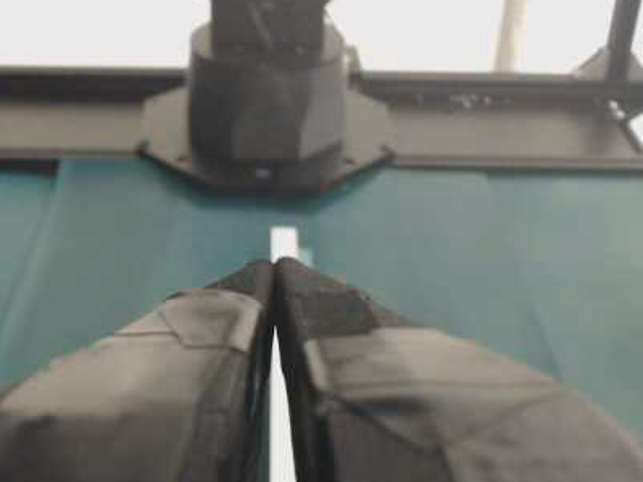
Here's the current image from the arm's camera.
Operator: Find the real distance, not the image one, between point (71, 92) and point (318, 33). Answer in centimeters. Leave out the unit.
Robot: 26
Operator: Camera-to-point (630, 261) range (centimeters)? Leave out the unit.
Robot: 64
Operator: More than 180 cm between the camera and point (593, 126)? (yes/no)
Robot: No.
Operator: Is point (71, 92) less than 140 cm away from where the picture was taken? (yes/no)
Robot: Yes.
